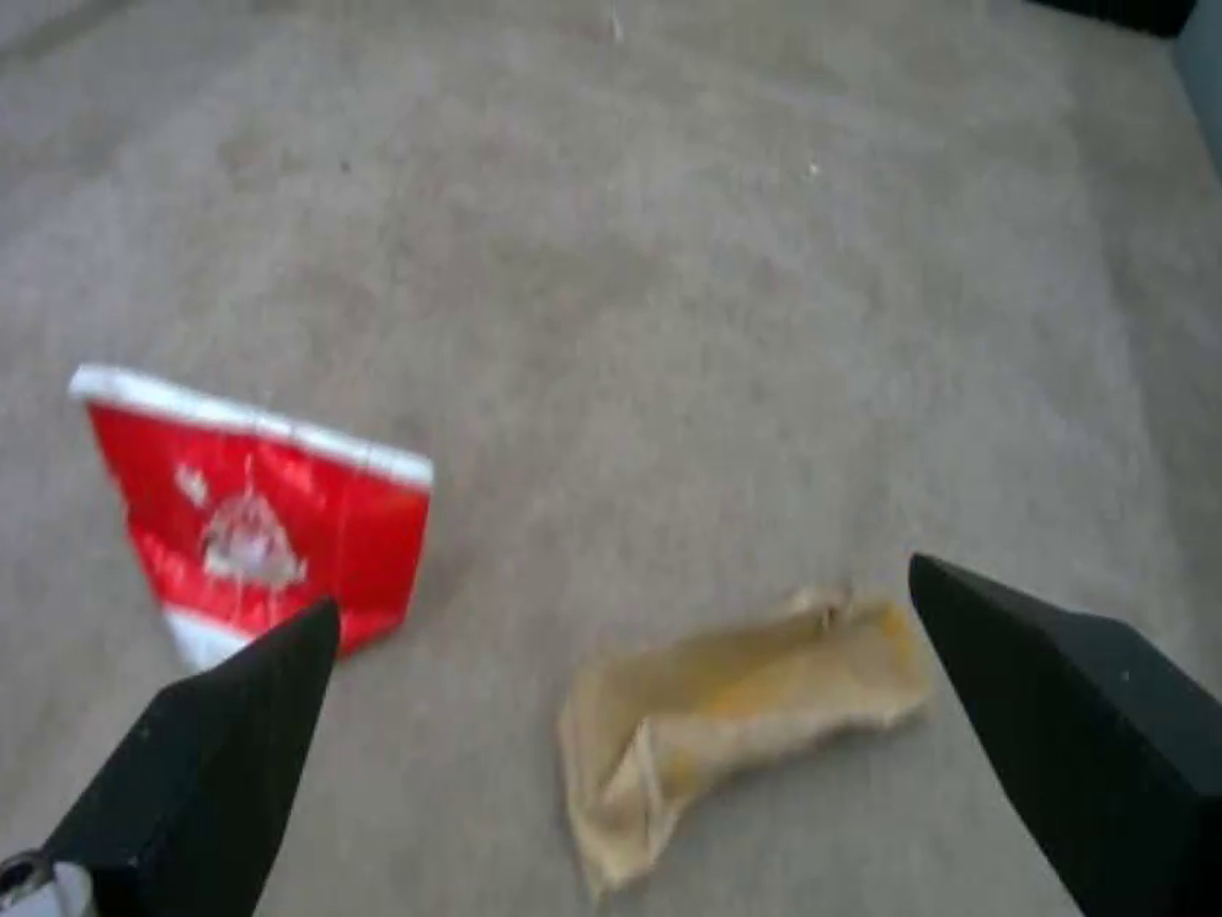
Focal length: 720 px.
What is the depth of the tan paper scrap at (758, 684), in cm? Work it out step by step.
Actual span: about 16.7 cm
Edges: (564, 800), (895, 603)
Span in the image = sqrt((895 - 564)^2 + (800 - 603)^2) = 385 px
Distance = focal length * actual span / span in the image = 720 * 16.7 / 385 = 31.2 cm
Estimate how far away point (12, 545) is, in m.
0.369
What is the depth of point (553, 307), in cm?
51.3
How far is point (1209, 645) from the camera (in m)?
0.404
